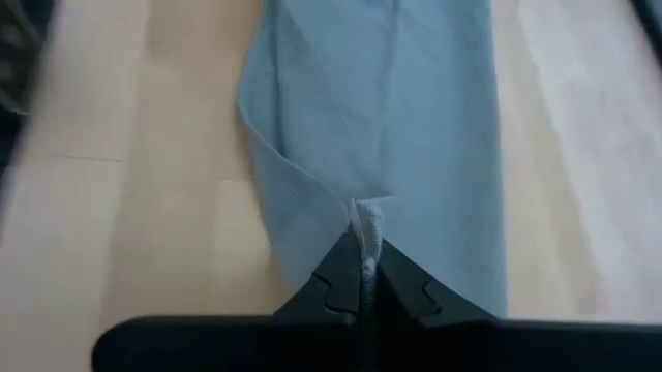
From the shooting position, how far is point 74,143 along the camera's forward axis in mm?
171

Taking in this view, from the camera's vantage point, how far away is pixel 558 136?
13.34 inches

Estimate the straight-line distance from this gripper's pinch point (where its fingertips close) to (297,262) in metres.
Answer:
0.089

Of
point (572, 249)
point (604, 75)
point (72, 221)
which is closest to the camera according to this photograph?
point (72, 221)

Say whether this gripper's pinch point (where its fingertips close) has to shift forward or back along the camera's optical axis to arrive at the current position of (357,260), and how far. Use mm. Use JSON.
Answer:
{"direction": "back", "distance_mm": 26}

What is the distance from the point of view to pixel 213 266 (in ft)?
0.582

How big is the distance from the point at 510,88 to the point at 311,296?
13.69 inches

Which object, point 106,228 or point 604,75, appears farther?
point 604,75

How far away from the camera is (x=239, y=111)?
0.212m

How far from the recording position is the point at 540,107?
1.130 ft

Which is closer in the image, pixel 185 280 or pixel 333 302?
pixel 333 302

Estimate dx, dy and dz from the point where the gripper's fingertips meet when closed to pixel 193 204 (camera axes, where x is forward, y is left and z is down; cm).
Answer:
(7.5, 8.6, -1.0)

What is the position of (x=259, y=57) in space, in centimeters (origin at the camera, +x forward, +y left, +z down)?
(23.1, 5.0, -9.0)

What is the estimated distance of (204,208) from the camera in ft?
0.607

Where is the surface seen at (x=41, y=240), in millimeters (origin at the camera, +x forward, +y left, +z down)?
(153, 133, 24)

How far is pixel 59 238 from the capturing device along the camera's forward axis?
15.6cm

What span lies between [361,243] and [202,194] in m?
0.123

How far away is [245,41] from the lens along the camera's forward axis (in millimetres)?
233

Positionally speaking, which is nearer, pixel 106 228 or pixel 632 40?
pixel 106 228

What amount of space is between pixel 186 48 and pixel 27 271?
148 millimetres

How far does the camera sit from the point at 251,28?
0.782ft

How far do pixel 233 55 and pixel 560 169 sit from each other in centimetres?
31.0

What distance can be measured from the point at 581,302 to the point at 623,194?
0.502ft

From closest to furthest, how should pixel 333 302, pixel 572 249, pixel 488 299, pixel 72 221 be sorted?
pixel 333 302 → pixel 72 221 → pixel 488 299 → pixel 572 249

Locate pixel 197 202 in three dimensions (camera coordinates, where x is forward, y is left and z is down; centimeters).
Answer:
(18.5, 7.5, 0.8)

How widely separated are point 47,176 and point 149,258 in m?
0.063

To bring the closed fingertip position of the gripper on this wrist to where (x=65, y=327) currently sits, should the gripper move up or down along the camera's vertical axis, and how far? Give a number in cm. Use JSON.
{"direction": "down", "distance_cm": 4.3}
